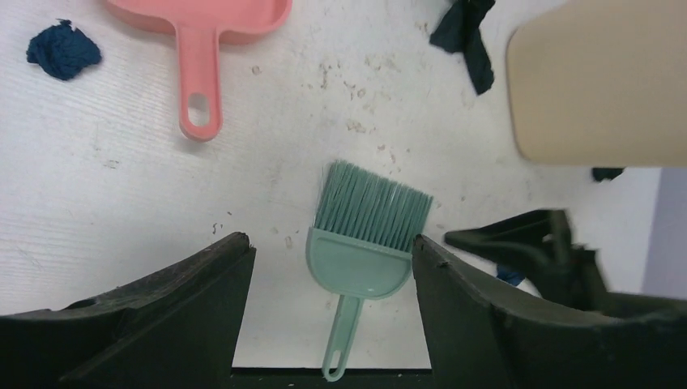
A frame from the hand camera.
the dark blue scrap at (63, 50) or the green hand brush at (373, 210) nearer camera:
the dark blue scrap
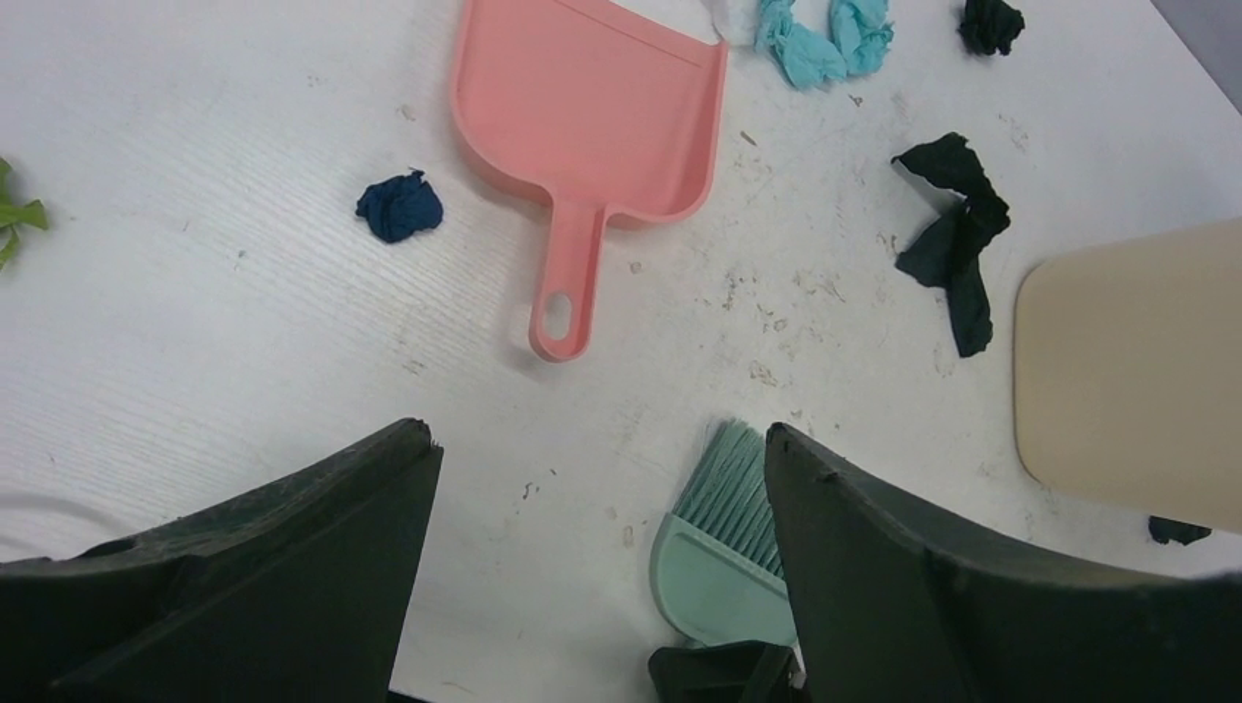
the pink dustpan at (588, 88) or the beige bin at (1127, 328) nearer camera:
the pink dustpan
